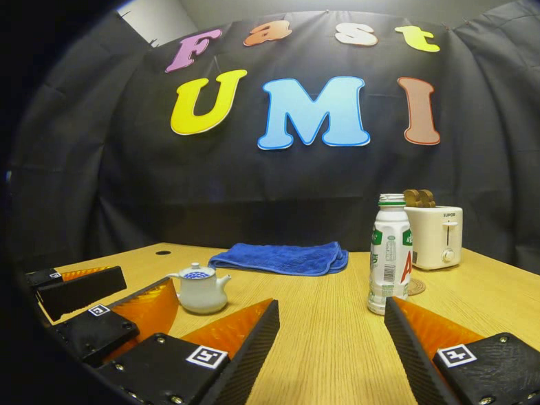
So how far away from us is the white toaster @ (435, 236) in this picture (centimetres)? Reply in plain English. It's 35.8 centimeters away.
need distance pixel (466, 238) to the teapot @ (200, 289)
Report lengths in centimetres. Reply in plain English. 77.0 centimeters
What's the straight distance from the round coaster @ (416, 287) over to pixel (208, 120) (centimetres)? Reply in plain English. They're about 81.9 centimeters apart.
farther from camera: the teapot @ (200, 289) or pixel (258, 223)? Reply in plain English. pixel (258, 223)
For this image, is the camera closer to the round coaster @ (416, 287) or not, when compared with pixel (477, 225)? yes
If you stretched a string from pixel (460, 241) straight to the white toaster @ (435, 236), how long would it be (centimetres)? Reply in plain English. They're about 8.1 centimeters apart.
